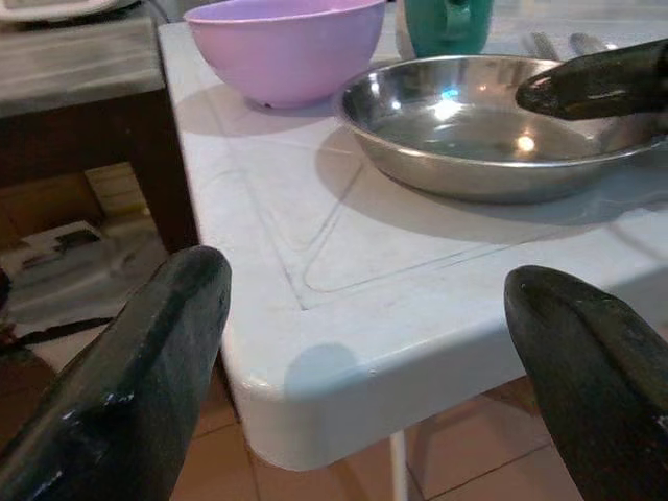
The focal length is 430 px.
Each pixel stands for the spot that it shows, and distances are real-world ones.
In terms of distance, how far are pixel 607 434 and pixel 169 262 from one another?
0.08 m

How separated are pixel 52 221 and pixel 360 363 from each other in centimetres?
100.4

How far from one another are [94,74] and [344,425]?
459 mm

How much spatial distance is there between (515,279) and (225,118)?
0.864ft

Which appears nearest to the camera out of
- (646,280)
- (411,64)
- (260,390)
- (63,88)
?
(260,390)

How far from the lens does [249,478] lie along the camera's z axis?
794mm

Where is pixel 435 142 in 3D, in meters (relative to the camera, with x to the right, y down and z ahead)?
(0.058, -0.062, 0.249)

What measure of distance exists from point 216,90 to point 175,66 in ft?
0.37

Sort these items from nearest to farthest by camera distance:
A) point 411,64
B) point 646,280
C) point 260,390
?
point 260,390
point 646,280
point 411,64

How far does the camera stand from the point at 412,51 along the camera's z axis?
34.6 cm

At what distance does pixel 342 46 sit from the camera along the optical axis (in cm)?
26.5

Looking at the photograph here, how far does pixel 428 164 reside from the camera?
17.8cm

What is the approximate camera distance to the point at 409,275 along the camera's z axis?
0.16 meters

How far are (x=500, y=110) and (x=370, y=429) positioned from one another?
0.21 meters

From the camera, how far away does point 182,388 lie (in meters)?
0.07

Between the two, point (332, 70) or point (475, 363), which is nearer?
point (475, 363)

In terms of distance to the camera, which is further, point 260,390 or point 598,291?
point 260,390

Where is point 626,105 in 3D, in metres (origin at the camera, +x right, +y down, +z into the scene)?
(0.138, -0.067, 0.201)

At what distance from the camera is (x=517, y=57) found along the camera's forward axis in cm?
26.4

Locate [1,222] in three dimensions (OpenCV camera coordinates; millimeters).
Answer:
(-700, -51, 882)

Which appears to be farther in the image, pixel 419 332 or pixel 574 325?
pixel 419 332

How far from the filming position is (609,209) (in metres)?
0.18

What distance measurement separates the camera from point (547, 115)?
9.02 inches
